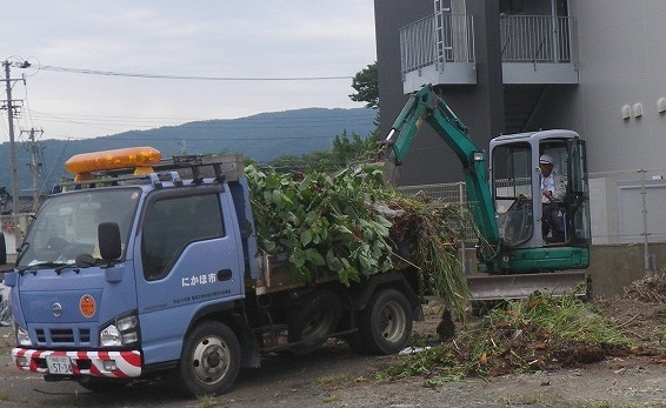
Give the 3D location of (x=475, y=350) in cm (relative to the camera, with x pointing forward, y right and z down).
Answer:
(1203, 164, 169)

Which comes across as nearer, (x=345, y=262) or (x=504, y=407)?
(x=504, y=407)

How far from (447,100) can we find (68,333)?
58.8ft

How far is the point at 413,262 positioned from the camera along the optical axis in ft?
45.5

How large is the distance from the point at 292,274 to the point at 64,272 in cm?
272

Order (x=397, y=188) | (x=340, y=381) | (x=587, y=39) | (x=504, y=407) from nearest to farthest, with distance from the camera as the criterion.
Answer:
1. (x=504, y=407)
2. (x=340, y=381)
3. (x=397, y=188)
4. (x=587, y=39)

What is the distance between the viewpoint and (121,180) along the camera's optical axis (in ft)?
38.0

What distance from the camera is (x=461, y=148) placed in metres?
16.8

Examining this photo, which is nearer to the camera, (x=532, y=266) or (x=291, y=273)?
(x=291, y=273)

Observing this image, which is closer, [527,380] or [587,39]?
[527,380]

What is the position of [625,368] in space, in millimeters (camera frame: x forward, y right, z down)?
(11219, 3123, 1759)

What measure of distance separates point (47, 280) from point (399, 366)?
4.09 meters

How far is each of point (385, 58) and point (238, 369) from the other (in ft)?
67.5

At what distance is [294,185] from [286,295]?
1.34 m

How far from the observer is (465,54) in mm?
26125

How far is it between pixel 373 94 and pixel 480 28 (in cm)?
4005

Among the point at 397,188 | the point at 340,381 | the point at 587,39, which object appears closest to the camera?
the point at 340,381

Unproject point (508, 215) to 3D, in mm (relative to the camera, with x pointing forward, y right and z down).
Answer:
(17143, 2878, 192)

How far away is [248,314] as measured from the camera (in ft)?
40.6

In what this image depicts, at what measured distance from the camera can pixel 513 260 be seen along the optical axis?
1684 cm

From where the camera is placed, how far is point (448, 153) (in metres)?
27.9

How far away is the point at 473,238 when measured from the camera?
1618cm

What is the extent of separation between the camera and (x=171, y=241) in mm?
11211
